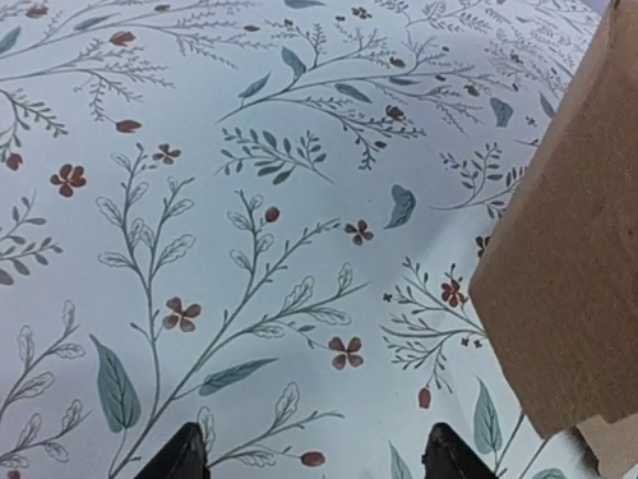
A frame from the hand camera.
**what depth is the surface at (323, 74) at
Answer in m.**
0.241 metres

**When you look at this photo, can you tell me which of the two, the surface at (19, 436) or the surface at (310, 270), is positioned farther away from the camera that took it?**
the surface at (310, 270)

**What's the camera's distance to the surface at (243, 55)? Answer in m.**
0.232 metres

**What's the depth of the surface at (140, 450) in this frame? Answer in m.**
0.124 metres

